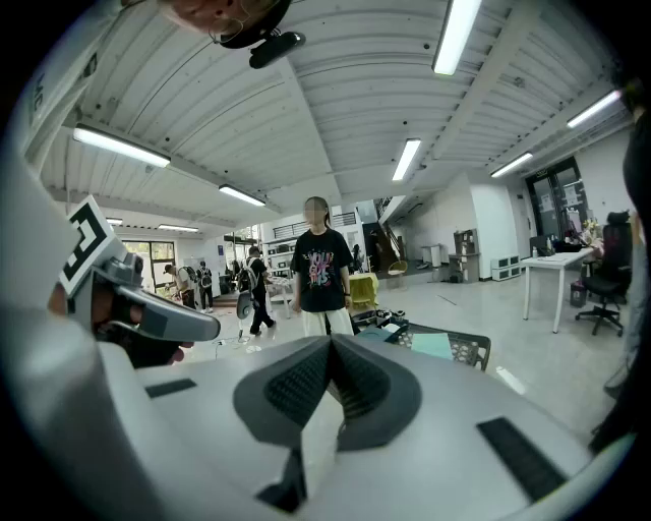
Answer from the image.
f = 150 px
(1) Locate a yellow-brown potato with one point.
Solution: no yellow-brown potato in this image
